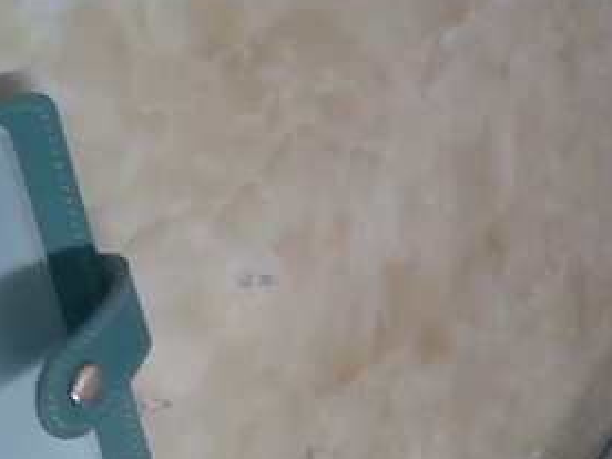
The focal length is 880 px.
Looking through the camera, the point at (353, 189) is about 32.0 cm away.
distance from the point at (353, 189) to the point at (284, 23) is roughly 6.8 cm
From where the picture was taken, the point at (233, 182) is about 27.1 cm away.
